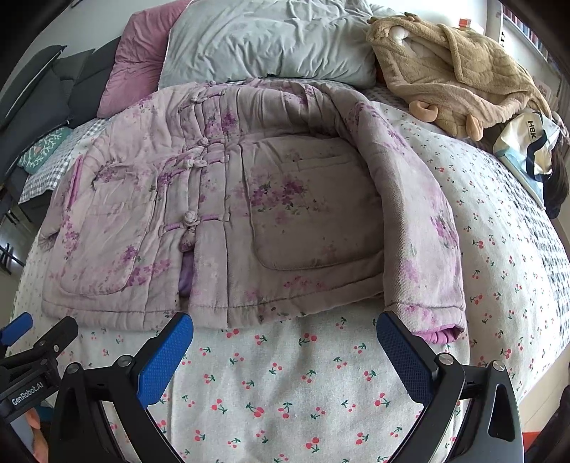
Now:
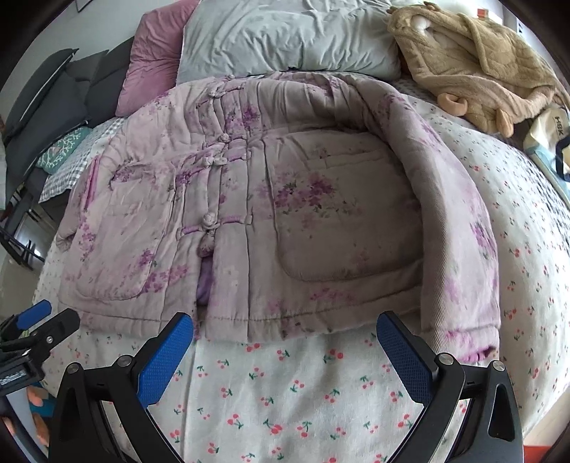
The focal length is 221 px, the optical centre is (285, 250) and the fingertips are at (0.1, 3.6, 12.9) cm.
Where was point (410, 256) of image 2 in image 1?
[374, 247]
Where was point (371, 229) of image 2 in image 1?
[338, 225]
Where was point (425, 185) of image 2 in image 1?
[386, 182]
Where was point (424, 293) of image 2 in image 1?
[385, 274]
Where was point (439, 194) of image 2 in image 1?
[398, 190]
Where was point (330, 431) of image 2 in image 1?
[310, 411]
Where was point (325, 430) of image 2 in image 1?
[305, 410]
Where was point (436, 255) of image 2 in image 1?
[394, 241]
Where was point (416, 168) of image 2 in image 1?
[378, 168]
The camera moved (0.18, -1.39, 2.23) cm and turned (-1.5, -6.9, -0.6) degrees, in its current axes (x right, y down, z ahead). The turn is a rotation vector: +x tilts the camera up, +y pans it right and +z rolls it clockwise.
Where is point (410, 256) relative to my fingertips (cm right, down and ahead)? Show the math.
In image 1: (374, 247)
Lens distortion: large, but it has little effect on this depth
With the camera's turn undone = (374, 247) rotated by (1.5, 6.9, 0.6) degrees = (407, 242)
Disparity in y = 242 - 256 = -14 px
Pixels from centre = 242 - 250 = -8 px
Depth = (focal length * move down - pixels from centre * move ahead) / disparity = (221 * (-1.39) - (-8) * 2.23) / (-14) = (-307.19 - (-17.84)) / (-14) = -289.35 / (-14) = 20.7 cm
Right of the camera ≈ 13.2 cm
Down from the camera ≈ 0.6 cm
Offset = (right, down, depth) - fingertips = (13.2, 0.6, 20.7) - (0.1, 3.6, 12.9) = (13.1, -3.0, 7.8) cm
Between the fingers? no
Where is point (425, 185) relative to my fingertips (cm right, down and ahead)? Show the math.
In image 1: (386, 182)
Lens distortion: too large to triangulate
Depth by eye ≈ 17.2 cm
Right of the camera ≈ 13.3 cm
Down from the camera ≈ -6.2 cm
Offset = (right, down, depth) - fingertips = (13.3, -6.2, 17.2) - (0.1, 3.6, 12.9) = (13.2, -9.8, 4.3) cm
Between the fingers? no
